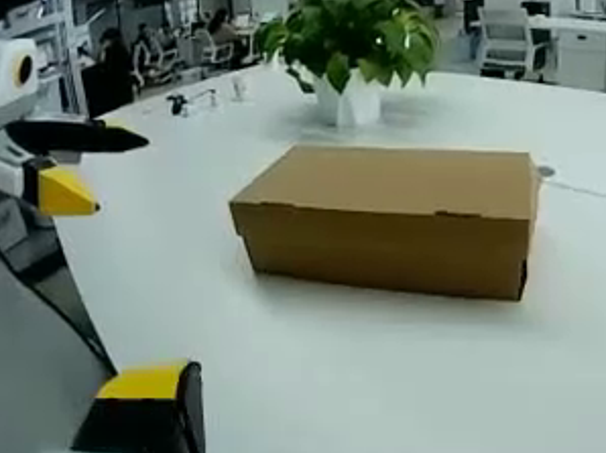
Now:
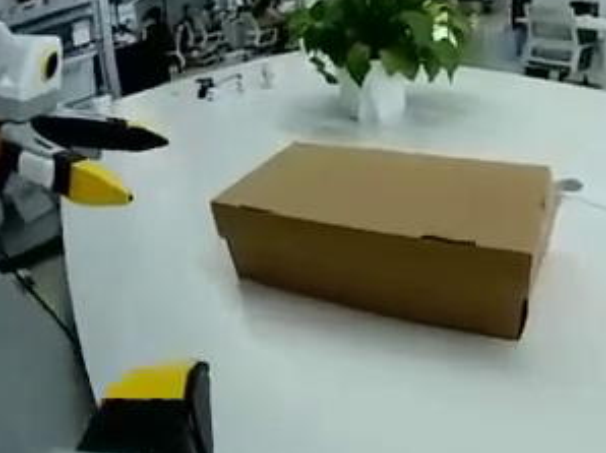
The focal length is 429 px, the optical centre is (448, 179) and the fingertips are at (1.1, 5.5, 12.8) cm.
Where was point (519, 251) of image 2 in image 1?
[519, 219]
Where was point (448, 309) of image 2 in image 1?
[453, 278]
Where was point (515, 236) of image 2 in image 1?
[513, 208]
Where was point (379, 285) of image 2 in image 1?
[392, 262]
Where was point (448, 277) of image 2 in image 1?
[453, 249]
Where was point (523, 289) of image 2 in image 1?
[523, 253]
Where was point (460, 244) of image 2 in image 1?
[467, 217]
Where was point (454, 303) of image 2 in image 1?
[459, 272]
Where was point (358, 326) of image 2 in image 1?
[369, 302]
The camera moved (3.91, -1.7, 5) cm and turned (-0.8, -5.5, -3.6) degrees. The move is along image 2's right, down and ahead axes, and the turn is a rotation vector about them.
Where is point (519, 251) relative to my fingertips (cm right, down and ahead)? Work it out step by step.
Match in image 1: (519, 219)
Lens distortion: small
Without the rotation = (519, 219) rotated by (0.8, 5.5, 3.6) degrees = (559, 219)
Parallax in x = 559 − 519 = 40 px
Pixels from centre = 559 − 448 = 111 px
Depth = (focal length × move right − pixels from centre × move ahead) ÷ parallax = (429 × 3.91 − 111 × 5) ÷ 40 = (1677.39 − 555) ÷ 40 = 1122.39 ÷ 40 = 28.1 cm
Right of the camera = (x − centre x) × depth ÷ focal length = (519 − 448) × 28.1 ÷ 429 = 4.7 cm
Down from the camera = (y − centre y) × depth ÷ focal length = (251 − 179) × 28.1 ÷ 429 = 4.7 cm
Offset = (right, down, depth) − fingertips = (4.7, 4.7, 28.1) − (1.1, 5.5, 12.8) = (3.6, -0.8, 15.3) cm
Between the fingers? no
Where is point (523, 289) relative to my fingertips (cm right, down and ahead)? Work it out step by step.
Match in image 1: (523, 253)
Lens distortion: small
Without the rotation = (523, 253) rotated by (0.8, 5.5, 3.6) degrees = (561, 254)
Parallax in x = 561 − 523 = 38 px
Pixels from centre = 561 − 448 = 113 px
Depth = (focal length × move right − pixels from centre × move ahead) ÷ parallax = (429 × 3.91 − 113 × 5) ÷ 38 = (1677.39 − 565) ÷ 38 = 1112.39 ÷ 38 = 29.3 cm
Right of the camera ≈ 5.3 cm
Down from the camera ≈ 7.7 cm
Offset = (right, down, depth) − fingertips = (5.3, 7.7, 29.3) − (1.1, 5.5, 12.8) = (4.2, 2.2, 16.5) cm
Between the fingers? no
